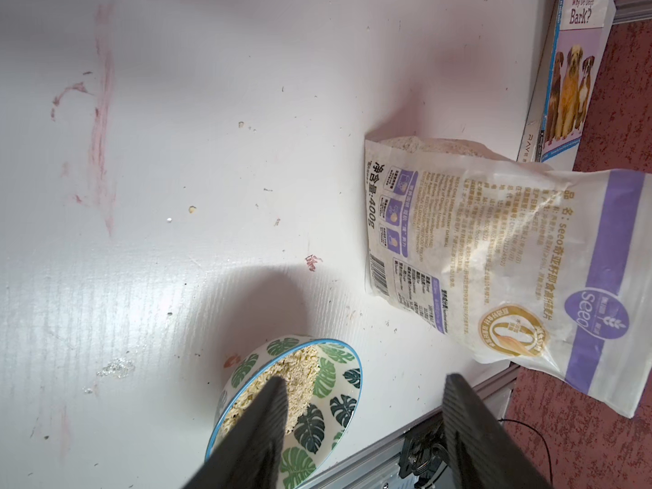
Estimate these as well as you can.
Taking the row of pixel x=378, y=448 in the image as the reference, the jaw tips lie above it.
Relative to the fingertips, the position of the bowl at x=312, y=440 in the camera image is lower.
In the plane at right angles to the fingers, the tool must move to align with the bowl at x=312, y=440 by 1.7 inches left and 7.3 inches down.
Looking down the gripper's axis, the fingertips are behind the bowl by 3.4 inches.
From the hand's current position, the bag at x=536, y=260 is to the right.
